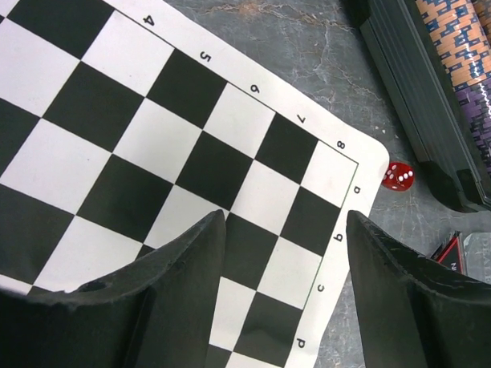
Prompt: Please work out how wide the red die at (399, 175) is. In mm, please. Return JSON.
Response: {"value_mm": 21}

